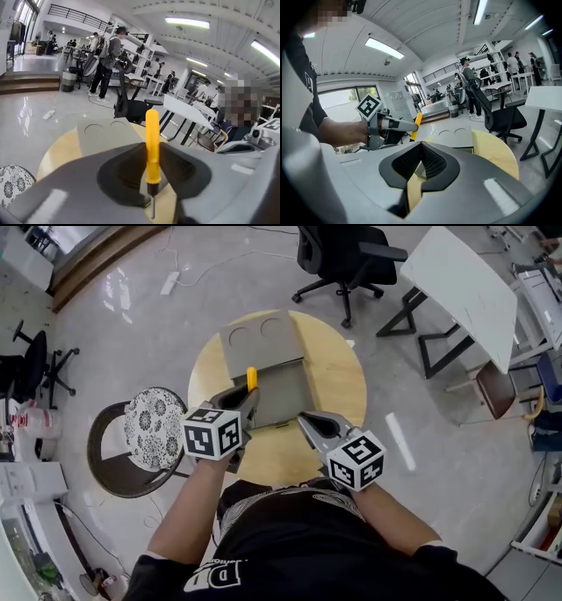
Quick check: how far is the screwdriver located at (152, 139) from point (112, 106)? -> ~6.6 ft.
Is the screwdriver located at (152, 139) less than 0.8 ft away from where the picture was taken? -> Yep.
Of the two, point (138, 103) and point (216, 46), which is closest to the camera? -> Point (138, 103).
